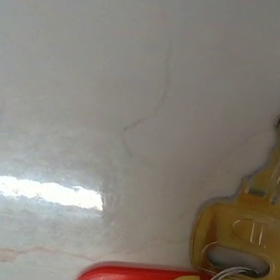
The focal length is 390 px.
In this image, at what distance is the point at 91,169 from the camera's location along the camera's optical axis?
3.43 inches

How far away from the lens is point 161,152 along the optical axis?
0.083 meters

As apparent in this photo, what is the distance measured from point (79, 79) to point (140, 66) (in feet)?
0.041

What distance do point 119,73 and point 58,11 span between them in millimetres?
15

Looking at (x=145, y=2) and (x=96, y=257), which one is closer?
(x=145, y=2)

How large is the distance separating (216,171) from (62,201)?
35mm

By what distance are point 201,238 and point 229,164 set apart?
19mm

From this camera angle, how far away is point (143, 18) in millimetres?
74

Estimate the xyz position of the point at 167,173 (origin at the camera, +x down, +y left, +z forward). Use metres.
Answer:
(0.007, -0.006, 0.085)

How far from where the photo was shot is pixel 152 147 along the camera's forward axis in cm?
8.3

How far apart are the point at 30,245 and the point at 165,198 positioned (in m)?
0.035

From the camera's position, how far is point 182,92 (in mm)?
77

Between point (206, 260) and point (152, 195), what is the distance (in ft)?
0.068

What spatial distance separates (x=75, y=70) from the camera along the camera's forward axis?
8.0 centimetres

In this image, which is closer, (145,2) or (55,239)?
(145,2)

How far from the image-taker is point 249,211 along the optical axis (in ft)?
0.271

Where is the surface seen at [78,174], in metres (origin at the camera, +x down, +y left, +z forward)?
(0.008, 0.013, 0.088)

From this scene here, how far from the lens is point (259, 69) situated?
0.073m

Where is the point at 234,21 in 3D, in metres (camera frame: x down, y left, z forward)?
(-0.022, -0.017, 0.071)

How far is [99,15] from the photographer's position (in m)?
0.075
